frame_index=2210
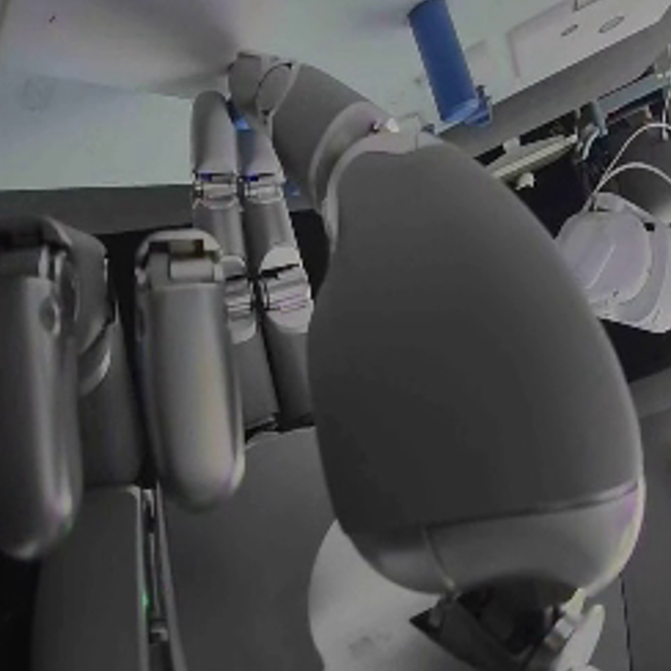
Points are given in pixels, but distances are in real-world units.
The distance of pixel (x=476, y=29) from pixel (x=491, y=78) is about 9.0 cm.
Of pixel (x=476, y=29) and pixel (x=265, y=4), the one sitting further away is pixel (x=476, y=29).
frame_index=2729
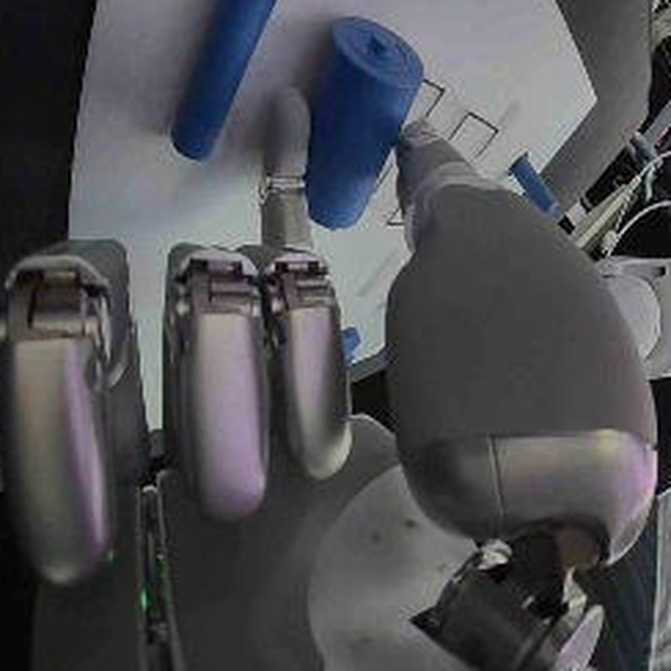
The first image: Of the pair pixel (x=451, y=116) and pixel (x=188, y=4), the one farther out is pixel (x=451, y=116).
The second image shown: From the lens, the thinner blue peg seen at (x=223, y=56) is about 8.1 cm away.
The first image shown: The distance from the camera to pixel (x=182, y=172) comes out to 21.1 cm.
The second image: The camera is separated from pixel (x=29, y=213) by 10.2 cm.
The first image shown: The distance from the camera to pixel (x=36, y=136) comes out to 11.0 cm.
